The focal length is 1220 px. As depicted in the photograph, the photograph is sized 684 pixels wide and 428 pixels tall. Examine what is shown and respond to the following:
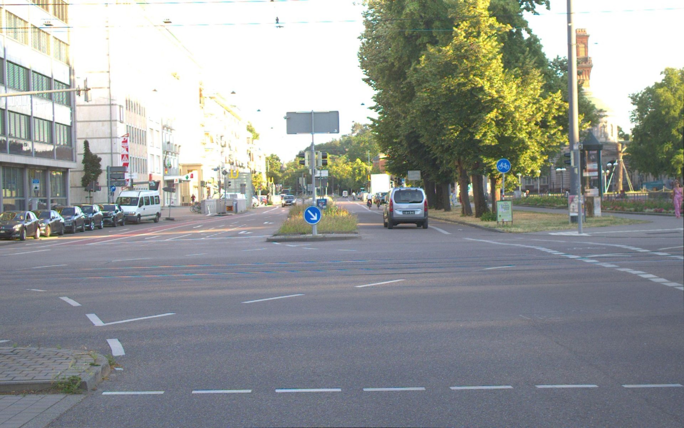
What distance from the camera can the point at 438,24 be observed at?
6852 cm

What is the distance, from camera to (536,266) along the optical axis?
77.7ft

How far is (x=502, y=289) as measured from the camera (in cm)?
1919

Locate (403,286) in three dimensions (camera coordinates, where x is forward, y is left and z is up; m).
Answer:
(19.79, -1.03, -1.24)

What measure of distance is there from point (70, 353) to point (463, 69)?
50303mm

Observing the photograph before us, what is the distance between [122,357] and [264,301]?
5856mm

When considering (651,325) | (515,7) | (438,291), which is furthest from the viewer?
(515,7)

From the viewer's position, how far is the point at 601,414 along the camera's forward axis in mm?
8889

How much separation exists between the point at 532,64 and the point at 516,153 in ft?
14.7

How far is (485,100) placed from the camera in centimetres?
5959

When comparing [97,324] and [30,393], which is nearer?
[30,393]

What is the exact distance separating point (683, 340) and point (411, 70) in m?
62.1

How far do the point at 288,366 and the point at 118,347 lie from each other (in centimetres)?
235

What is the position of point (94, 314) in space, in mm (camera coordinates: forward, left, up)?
(16367, 3283, -1388)

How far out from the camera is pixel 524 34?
68106 millimetres

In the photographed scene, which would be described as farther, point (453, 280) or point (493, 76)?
point (493, 76)

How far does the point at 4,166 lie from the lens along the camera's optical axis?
78.8 metres

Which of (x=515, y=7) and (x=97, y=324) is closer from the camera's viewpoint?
(x=97, y=324)

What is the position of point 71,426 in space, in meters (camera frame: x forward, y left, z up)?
(8.50, 1.87, -1.49)

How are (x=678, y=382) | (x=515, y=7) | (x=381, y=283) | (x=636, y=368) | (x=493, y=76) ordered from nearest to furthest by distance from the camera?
(x=678, y=382) < (x=636, y=368) < (x=381, y=283) < (x=493, y=76) < (x=515, y=7)

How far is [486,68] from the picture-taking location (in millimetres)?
58229

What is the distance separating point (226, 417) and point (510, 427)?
6.75ft

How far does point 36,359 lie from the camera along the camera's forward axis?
11169mm
